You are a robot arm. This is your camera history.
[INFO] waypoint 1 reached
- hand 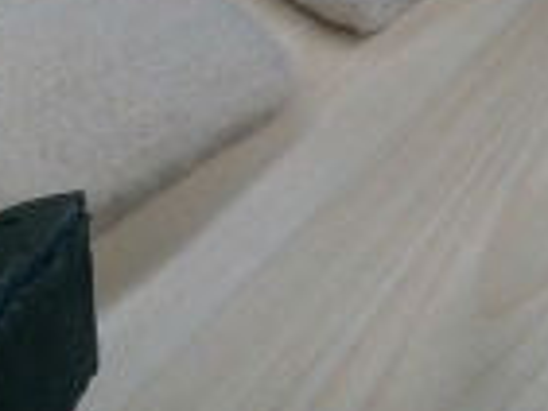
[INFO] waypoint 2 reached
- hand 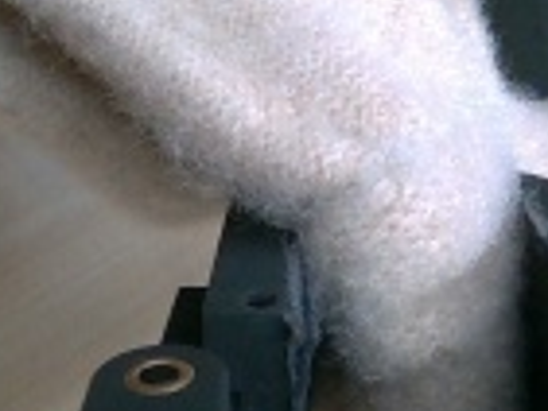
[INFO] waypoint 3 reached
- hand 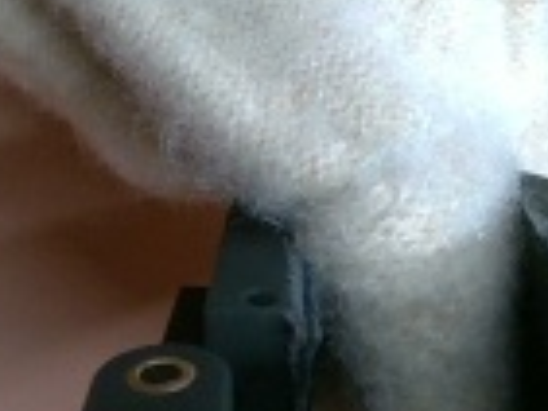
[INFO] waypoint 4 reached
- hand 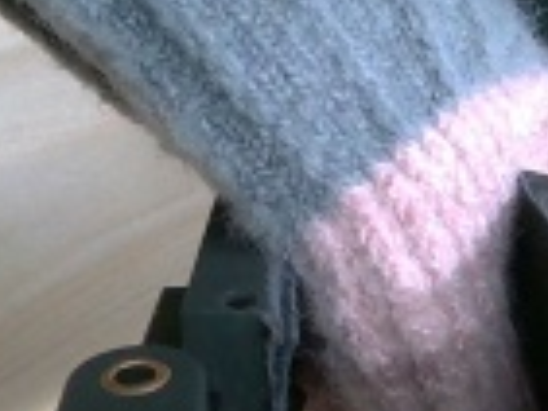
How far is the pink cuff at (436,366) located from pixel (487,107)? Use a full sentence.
The direct distance between the pink cuff at (436,366) and pixel (487,107) works out to 3.0 cm.

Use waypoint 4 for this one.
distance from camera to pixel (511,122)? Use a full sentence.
The estimated depth of pixel (511,122) from the camera is 9.8 cm.

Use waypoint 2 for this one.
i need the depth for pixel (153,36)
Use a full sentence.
By my estimate, pixel (153,36) is 8.7 cm from the camera.

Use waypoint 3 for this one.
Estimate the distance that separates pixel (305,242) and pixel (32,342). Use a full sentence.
The 3D distance between pixel (305,242) and pixel (32,342) comes to 8.6 cm.

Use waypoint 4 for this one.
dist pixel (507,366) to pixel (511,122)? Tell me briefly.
Straight-line distance, pixel (507,366) to pixel (511,122): 2.9 cm.

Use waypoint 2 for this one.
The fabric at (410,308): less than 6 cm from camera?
Nope

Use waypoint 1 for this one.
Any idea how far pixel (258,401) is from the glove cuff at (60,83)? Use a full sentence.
Taking depth into account, pixel (258,401) and the glove cuff at (60,83) are 7.1 cm apart.

